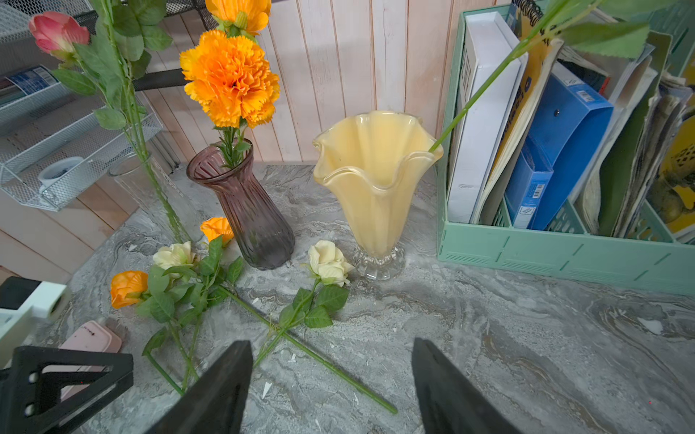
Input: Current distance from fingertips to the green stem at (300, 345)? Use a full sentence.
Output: Distance from the claw tips to the green stem at (300, 345) is estimated at 30.5 centimetres.
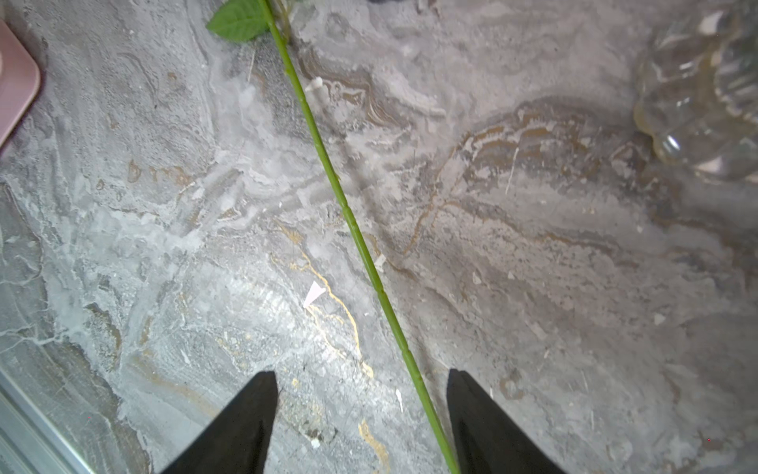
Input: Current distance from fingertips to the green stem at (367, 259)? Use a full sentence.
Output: Distance from the claw tips to the green stem at (367, 259) is estimated at 8.0 centimetres.
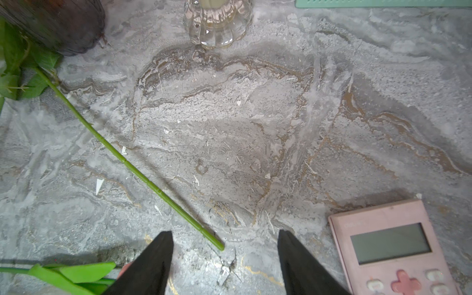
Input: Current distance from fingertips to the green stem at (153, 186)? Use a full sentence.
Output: Distance from the claw tips to the green stem at (153, 186) is estimated at 11.6 centimetres.
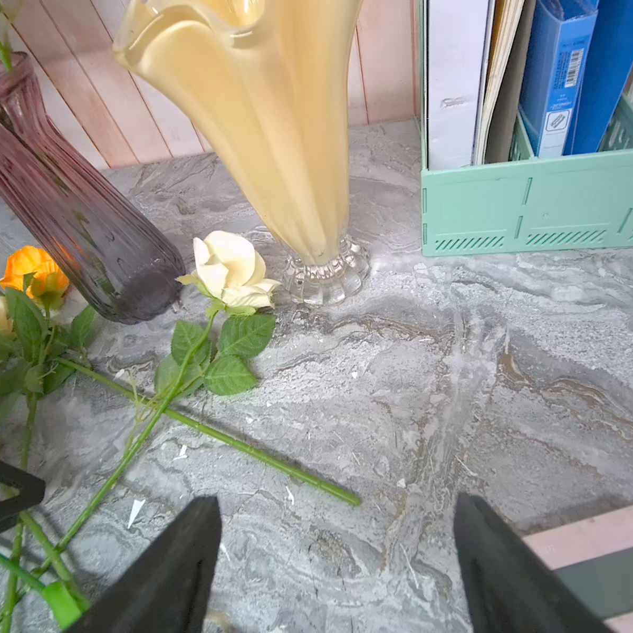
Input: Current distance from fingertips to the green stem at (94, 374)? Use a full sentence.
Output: Distance from the claw tips to the green stem at (94, 374) is estimated at 36.2 centimetres.
